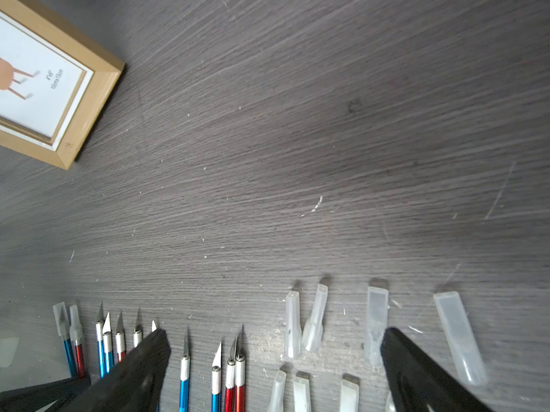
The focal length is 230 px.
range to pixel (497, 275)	0.11 meters.
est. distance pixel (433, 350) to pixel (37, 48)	0.37 meters.
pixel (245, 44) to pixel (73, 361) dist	0.42 meters.
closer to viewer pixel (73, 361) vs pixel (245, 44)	Pixel (245, 44).
